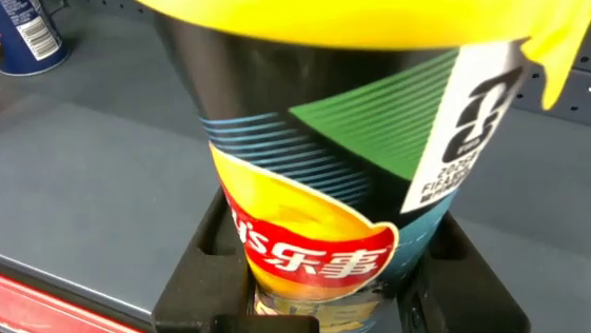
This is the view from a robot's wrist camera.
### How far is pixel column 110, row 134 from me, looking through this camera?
About 285 mm.

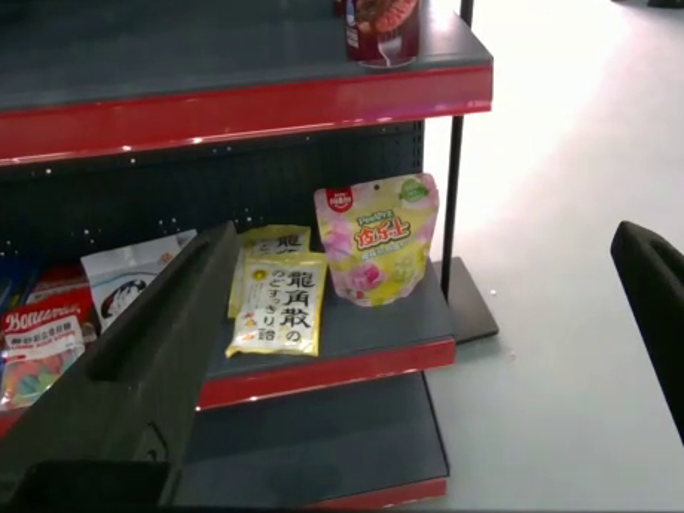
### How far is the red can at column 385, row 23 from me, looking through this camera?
About 377 mm.

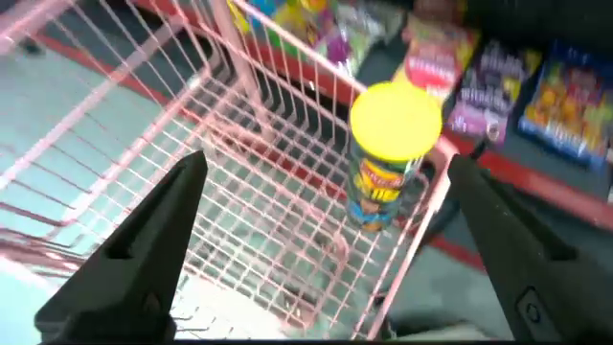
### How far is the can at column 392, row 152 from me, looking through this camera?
About 243 mm.

